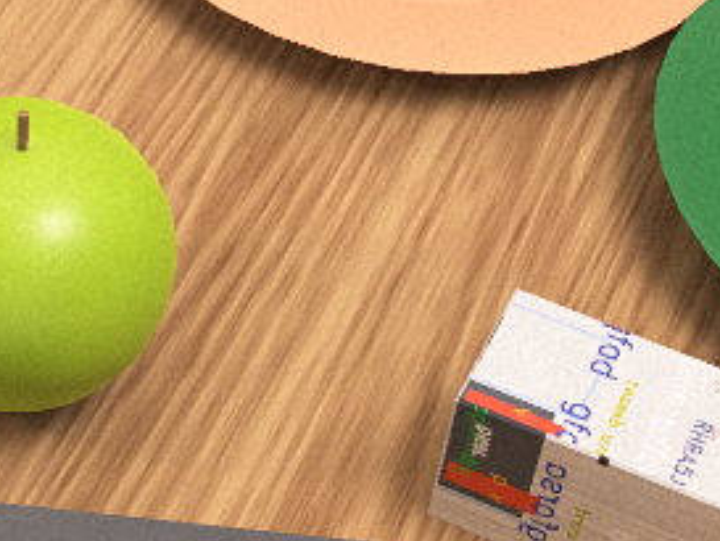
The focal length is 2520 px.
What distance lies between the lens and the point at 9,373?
0.542 m

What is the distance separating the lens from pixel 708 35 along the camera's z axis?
26.36 inches

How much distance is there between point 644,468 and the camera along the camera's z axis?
0.536 metres

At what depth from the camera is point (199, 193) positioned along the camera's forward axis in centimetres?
63.3

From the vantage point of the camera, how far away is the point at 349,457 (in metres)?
0.581
